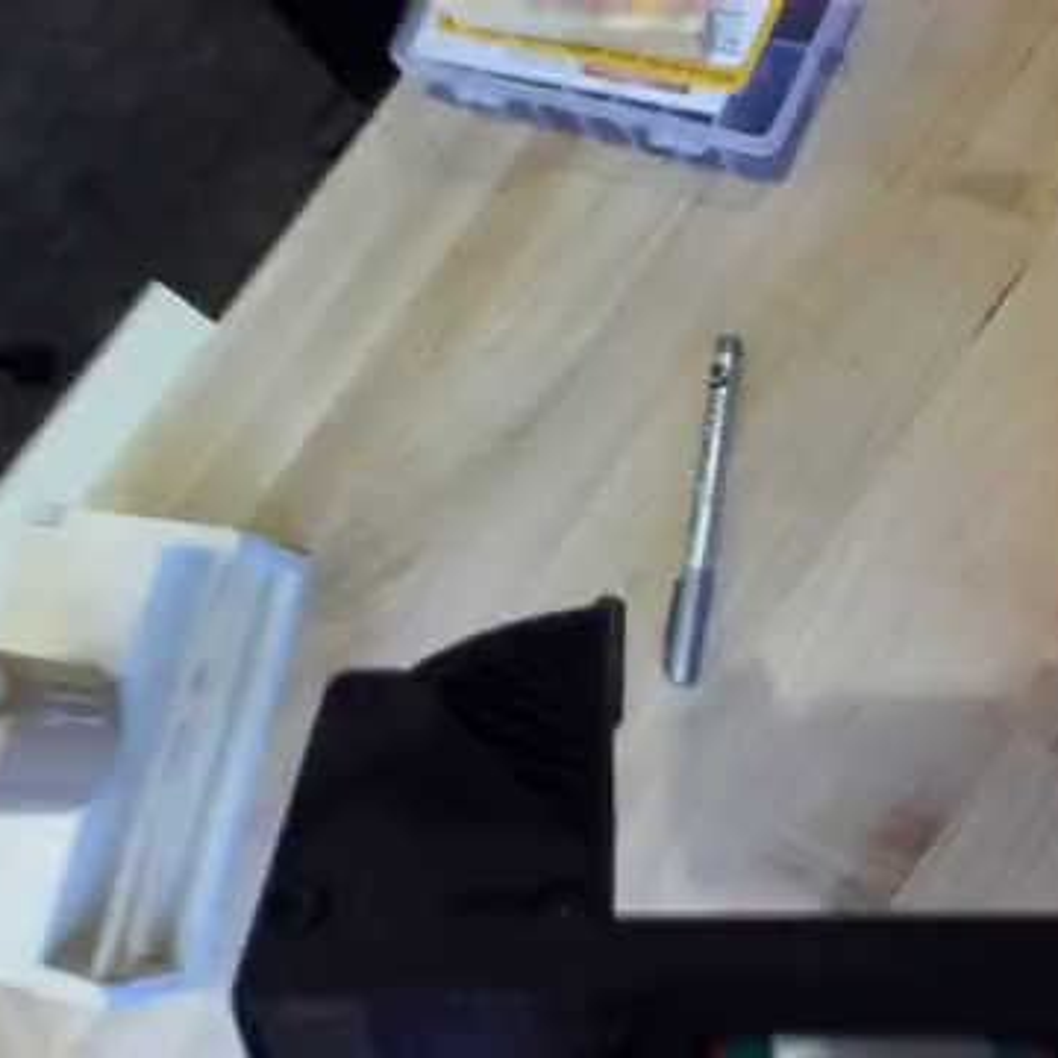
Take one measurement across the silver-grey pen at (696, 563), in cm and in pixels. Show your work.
Physical size ≈ 14.2 cm
Edge pixels: (679, 686), (729, 336)
Apparent size = √((729 − 679)² + (686 − 336)²) = 354 px
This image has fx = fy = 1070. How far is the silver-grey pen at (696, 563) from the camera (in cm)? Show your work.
Depth = focal length × physical size / apparent size = 1070 × 14.2 / 354 = 42.9 cm
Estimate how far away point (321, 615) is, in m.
0.472
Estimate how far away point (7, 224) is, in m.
1.940
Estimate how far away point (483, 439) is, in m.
0.469
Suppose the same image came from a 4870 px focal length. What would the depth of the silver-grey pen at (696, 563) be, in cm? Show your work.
Depth = focal length × physical size / apparent size = 4870 × 14.2 / 354 = 195.4 cm
